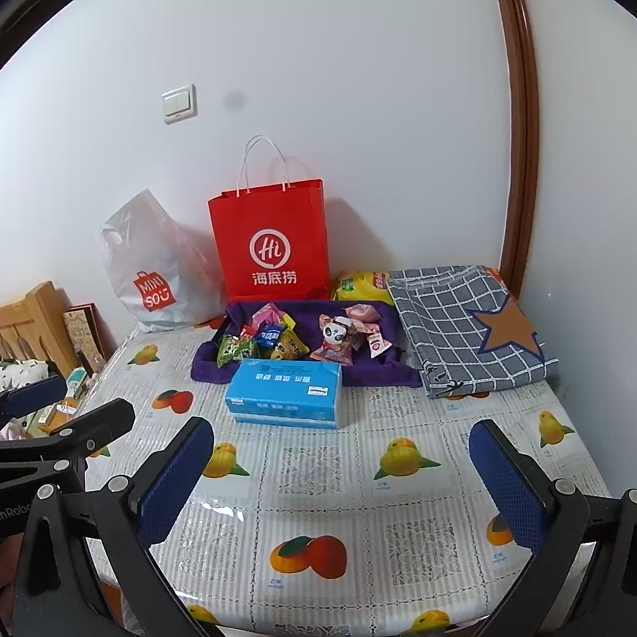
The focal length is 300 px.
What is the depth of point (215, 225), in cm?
54.0
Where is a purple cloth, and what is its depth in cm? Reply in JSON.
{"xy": [383, 370], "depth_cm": 46.1}
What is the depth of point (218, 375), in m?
0.48
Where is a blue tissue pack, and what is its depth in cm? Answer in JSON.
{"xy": [268, 392], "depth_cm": 39.3}
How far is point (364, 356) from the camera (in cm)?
52.3
